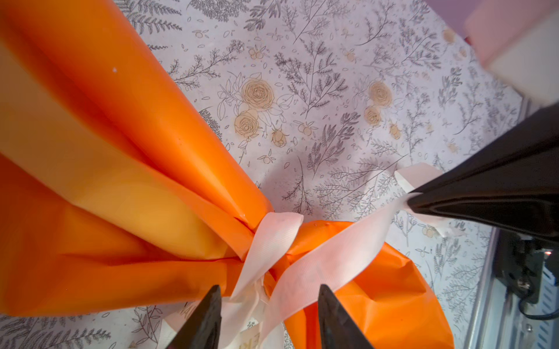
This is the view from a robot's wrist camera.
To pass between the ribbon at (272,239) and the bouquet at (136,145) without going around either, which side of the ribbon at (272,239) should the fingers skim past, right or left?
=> left
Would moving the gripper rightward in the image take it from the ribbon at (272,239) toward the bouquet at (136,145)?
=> no
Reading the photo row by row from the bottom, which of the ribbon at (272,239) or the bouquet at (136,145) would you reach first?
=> the ribbon
